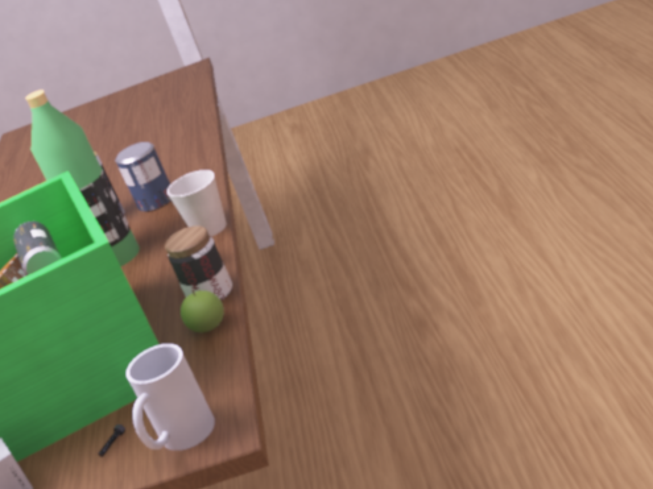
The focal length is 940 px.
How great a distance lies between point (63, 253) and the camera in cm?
140.6

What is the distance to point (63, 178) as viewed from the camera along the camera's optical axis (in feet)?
4.449

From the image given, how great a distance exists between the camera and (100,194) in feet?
4.944

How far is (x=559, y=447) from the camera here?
1.802m

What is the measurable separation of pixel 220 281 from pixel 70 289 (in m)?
0.276

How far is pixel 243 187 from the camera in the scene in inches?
107.24

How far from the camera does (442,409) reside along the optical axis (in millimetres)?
1990

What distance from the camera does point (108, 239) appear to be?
5.029 ft

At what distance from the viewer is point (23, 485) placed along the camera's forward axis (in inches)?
43.74

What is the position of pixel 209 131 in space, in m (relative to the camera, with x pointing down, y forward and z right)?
(-0.239, 1.970, -0.248)

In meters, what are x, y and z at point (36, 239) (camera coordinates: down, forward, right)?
(-0.007, 1.271, -0.399)

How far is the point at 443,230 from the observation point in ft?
8.542

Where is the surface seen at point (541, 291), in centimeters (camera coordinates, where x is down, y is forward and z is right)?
(11.2, 223.3, 50.4)
